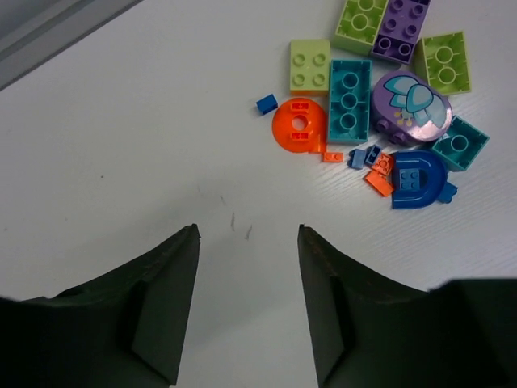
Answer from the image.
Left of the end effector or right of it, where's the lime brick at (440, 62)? Right
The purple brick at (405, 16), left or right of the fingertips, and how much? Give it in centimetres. Right: 12.1 cm
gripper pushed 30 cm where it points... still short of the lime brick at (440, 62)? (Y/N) N
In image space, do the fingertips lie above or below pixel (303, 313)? Above
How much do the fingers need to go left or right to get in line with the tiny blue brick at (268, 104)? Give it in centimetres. Right: 1.4 cm
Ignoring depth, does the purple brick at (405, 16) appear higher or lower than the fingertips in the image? Higher
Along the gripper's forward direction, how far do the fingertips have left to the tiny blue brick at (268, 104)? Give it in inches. 5.7 in
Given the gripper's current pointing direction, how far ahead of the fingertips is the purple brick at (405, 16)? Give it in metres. 0.183 m
